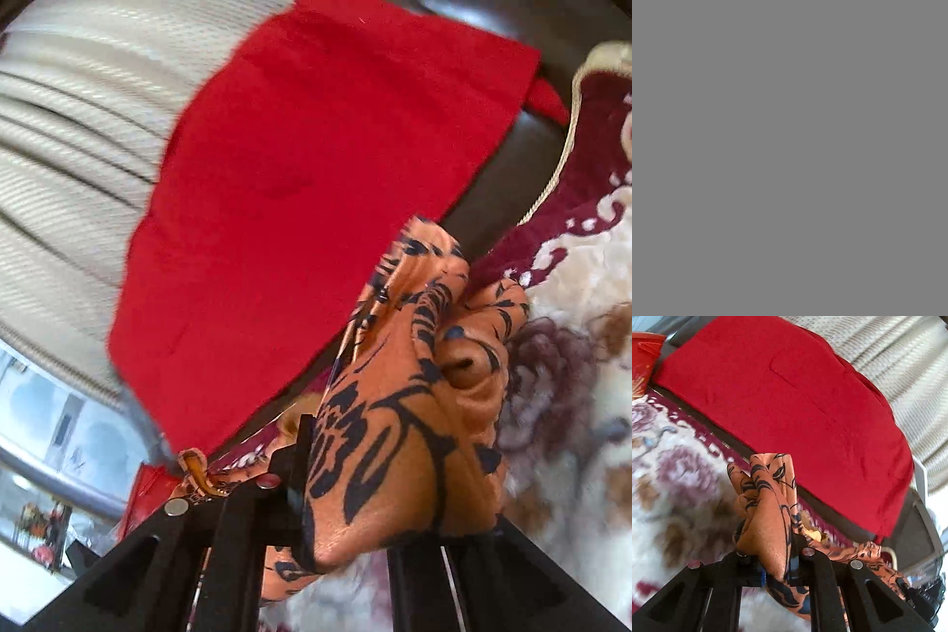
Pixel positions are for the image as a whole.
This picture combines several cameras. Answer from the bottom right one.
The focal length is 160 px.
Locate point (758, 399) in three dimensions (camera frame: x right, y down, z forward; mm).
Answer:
(-87, -218, 416)

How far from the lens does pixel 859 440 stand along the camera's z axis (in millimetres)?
518

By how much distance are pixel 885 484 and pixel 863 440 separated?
0.718ft

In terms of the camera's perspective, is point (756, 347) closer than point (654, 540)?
No

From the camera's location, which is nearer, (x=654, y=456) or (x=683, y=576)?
(x=683, y=576)

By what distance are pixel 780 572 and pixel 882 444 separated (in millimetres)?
636

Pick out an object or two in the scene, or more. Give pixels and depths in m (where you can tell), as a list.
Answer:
- floral blanket (632, 472)
- red folded cloth (786, 395): 0.437 m

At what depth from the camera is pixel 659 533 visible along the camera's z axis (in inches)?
6.00

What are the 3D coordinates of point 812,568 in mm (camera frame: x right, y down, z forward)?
(12, 47, 68)

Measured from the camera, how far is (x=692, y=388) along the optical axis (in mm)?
347

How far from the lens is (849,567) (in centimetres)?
6.6

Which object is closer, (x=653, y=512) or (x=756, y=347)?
(x=653, y=512)

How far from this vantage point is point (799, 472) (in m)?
0.474

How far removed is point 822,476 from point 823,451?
7.9cm

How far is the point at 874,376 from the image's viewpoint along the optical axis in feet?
1.958

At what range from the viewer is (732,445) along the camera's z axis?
16.47 inches

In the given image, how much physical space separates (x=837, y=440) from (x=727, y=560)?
49.3 cm

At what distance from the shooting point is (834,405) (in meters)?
0.480
